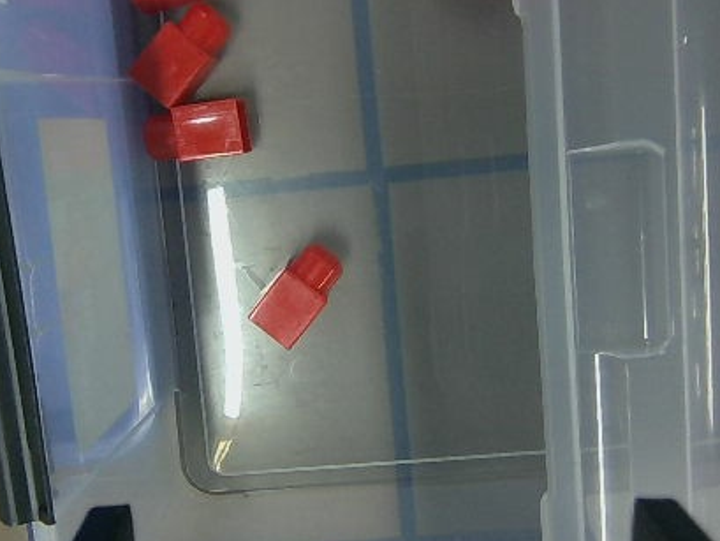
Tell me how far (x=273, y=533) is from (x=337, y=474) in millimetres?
56

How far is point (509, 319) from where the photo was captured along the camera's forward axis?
502mm

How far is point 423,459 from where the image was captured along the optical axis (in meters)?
0.516

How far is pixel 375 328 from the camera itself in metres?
0.500

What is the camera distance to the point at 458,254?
49.4 cm

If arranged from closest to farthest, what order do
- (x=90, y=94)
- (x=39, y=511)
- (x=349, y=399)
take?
(x=39, y=511) → (x=90, y=94) → (x=349, y=399)

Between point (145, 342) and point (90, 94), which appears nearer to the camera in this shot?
point (90, 94)

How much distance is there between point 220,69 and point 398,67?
10.4cm

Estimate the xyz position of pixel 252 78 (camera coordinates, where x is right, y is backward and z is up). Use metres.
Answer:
(-0.063, -0.470, 0.112)

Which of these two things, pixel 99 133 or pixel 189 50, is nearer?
pixel 99 133

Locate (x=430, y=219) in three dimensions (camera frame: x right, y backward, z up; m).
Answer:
(0.042, -0.490, 0.031)

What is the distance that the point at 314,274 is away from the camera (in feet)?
1.532

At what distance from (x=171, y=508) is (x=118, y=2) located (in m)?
0.307

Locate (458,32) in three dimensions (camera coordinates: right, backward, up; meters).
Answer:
(0.057, -0.470, 0.138)

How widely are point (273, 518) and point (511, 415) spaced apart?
16.2cm

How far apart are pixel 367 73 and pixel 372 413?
206 millimetres

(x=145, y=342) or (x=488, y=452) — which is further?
(x=488, y=452)

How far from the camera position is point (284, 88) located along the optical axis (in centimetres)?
47.2

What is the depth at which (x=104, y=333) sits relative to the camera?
39.7cm

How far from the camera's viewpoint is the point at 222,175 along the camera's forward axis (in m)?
0.480

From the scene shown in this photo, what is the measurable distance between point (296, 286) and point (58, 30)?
0.184 m

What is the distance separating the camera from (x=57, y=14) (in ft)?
1.190

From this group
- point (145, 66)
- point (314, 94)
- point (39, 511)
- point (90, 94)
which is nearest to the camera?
point (39, 511)
